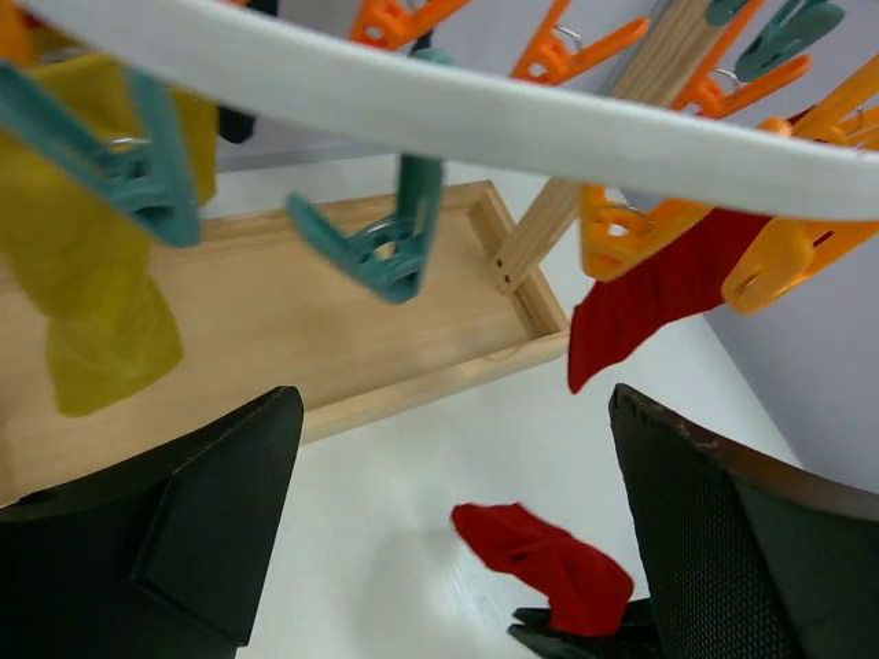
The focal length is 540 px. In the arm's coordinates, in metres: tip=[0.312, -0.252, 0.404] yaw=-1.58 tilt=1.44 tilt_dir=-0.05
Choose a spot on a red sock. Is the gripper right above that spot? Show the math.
Red sock: pixel (587, 589)
Spot straight below the gripper: (309, 578)
Error right in the image ~ 0.139 m
Error up in the image ~ -0.025 m
Image right, in the arm's axes = (cos(yaw), sin(yaw)) = (cos(-1.58), sin(-1.58)) = (-0.009, -1.000)
Image up, in the arm's axes = (-sin(yaw), cos(yaw)) = (1.000, -0.009)
Move = error right * image right + error up * image up = 0.139 * (-0.009, -1.000) + (-0.025) * (1.000, -0.009) = (-0.026, -0.139) m
Goal = tip + move = (0.312, -0.252) + (-0.026, -0.139) = (0.286, -0.391) m
Length of the move = sqrt((-0.026)**2 + (-0.139)**2) = 0.141 m
Lined up (within 0.02 m)? 0.141 >= 0.02, so no
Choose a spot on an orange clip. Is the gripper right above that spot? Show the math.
Orange clip: pixel (547, 62)
Spot straight below the gripper: (309, 578)
Error right in the image ~ 0.029 m
Error up in the image ~ 0.131 m
Image right, in the arm's axes = (cos(yaw), sin(yaw)) = (cos(-1.58), sin(-1.58)) = (-0.009, -1.000)
Image up, in the arm's axes = (-sin(yaw), cos(yaw)) = (1.000, -0.009)
Move = error right * image right + error up * image up = 0.029 * (-0.009, -1.000) + 0.131 * (1.000, -0.009) = (0.131, -0.030) m
Goal = tip + move = (0.312, -0.252) + (0.131, -0.030) = (0.443, -0.282) m
Length of the move = sqrt(0.131**2 + (-0.030)**2) = 0.134 m
Lined up (within 0.02 m)? 0.134 >= 0.02, so no
